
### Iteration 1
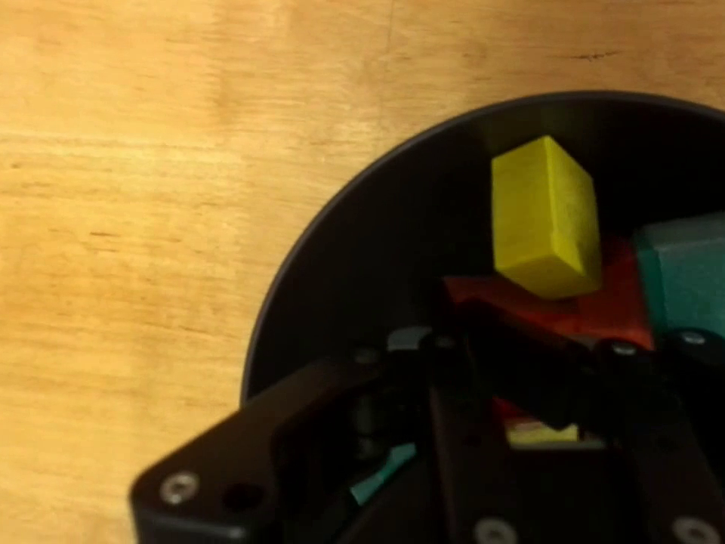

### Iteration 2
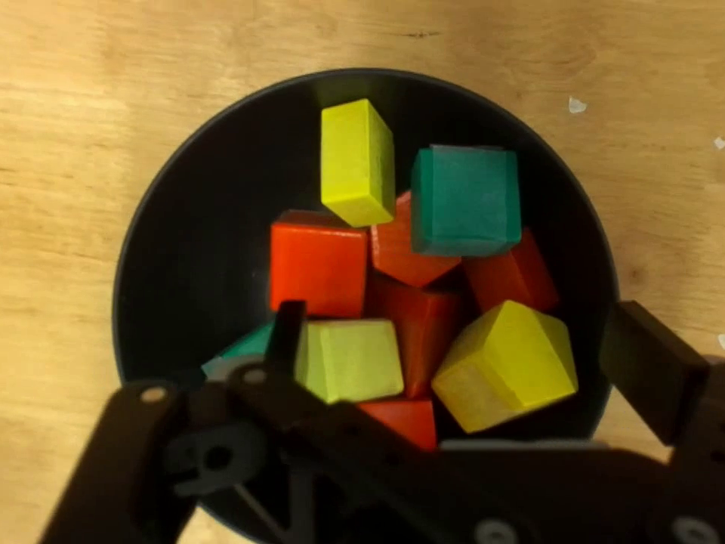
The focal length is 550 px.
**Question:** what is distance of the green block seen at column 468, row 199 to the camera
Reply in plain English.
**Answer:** The green block seen at column 468, row 199 is at a depth of 194 mm.

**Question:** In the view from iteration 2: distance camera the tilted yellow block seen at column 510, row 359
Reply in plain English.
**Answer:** The depth at the tilted yellow block seen at column 510, row 359 is 195 mm.

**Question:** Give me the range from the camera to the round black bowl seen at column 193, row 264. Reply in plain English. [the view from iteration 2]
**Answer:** The round black bowl seen at column 193, row 264 is at a depth of 220 mm.

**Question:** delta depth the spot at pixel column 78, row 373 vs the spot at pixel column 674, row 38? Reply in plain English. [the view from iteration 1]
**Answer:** The extra depth of the spot at pixel column 78, row 373 over the spot at pixel column 674, row 38 is 43 mm.

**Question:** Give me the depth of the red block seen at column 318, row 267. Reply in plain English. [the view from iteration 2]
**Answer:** The z-distance from the camera to the red block seen at column 318, row 267 is 216 mm.

